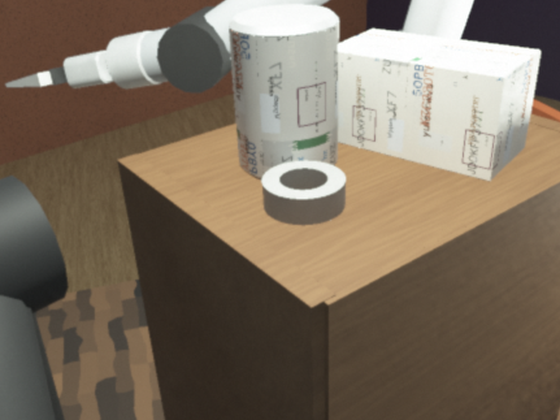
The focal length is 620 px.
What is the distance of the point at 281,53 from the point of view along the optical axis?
392mm

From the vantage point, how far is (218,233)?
0.386 m

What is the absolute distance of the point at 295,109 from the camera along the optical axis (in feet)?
1.347

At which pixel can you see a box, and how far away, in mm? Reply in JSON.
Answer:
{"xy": [435, 100], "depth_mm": 431}

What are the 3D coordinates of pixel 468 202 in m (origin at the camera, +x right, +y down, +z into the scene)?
(0.122, -0.005, 0.409)

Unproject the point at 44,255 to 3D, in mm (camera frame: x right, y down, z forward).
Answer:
(-147, 28, 383)

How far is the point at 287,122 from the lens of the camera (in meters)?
0.415

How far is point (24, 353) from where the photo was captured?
0.369m

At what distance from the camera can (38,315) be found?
39.33 inches

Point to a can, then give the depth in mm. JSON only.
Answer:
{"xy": [285, 86], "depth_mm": 402}

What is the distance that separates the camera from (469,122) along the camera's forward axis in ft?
1.387

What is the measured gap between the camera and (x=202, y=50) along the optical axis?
68.0cm
